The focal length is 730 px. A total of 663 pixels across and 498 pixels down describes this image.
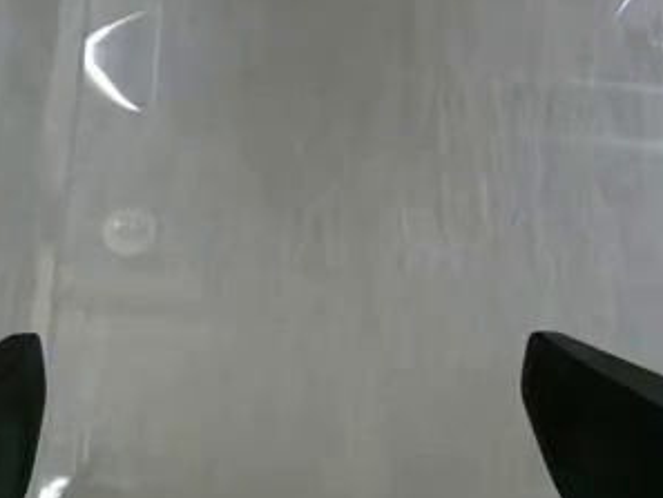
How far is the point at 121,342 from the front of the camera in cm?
20.5

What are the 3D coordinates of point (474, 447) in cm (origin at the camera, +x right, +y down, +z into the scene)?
(4.1, 5.9, 22.2)

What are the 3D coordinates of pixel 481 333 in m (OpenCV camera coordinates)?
(0.046, 0.027, 0.237)

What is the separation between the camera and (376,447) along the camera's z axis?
214mm

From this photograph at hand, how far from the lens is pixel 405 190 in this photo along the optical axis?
0.249m

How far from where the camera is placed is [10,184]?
0.700ft

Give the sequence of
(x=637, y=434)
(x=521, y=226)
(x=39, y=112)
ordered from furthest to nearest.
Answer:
(x=521, y=226) > (x=39, y=112) > (x=637, y=434)

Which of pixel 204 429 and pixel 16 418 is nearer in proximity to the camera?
pixel 16 418

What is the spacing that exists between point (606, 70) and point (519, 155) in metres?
0.058

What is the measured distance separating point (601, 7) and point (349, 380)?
0.622ft

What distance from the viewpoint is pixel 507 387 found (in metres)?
0.232

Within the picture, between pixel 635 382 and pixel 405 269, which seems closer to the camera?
pixel 635 382

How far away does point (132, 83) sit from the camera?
0.780 ft

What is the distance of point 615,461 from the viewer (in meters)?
0.092

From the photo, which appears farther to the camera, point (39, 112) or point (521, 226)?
point (521, 226)

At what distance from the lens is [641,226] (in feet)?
0.883

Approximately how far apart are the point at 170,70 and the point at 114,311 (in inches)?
3.45

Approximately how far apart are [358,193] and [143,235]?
7.2 centimetres

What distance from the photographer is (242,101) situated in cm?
24.6

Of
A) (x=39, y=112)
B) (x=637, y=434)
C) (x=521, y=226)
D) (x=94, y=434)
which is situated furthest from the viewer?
(x=521, y=226)

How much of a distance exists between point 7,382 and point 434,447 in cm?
15.6

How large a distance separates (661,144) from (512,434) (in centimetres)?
13.0

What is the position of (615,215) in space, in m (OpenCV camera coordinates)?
(0.097, -0.012, 0.268)
